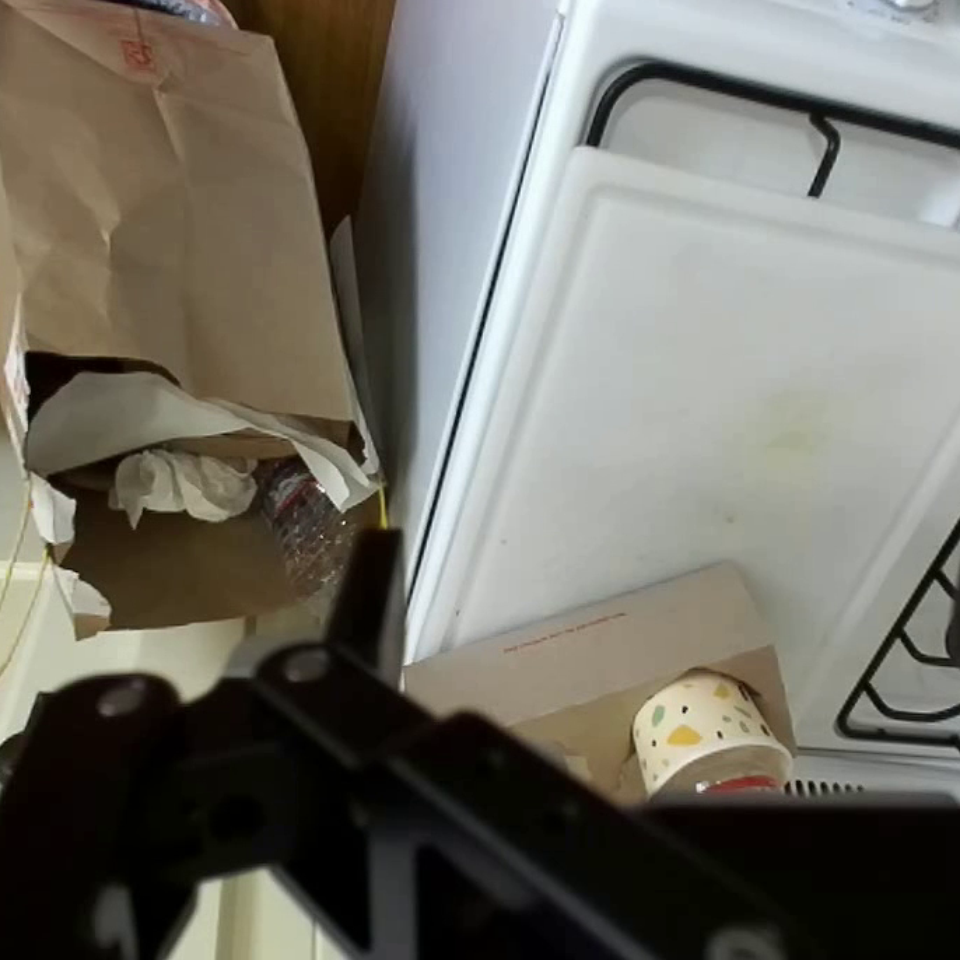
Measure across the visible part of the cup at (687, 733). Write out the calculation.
Real span ≈ 7.7 cm
Edges: (632, 737), (770, 728)
Apparent span = sqrt((770 - 632)^2 + (737 - 728)^2) = 138 px
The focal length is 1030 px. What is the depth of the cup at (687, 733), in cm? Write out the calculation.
Distance = focal length * real span / apparent span = 1030 * 7.7 / 138 = 57.5 cm
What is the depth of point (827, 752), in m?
0.82
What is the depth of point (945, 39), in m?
0.47
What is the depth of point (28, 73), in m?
0.67
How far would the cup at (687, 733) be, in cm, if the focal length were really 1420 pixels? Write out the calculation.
Distance = focal length * real span / apparent span = 1420 * 7.7 / 138 = 79.2 cm
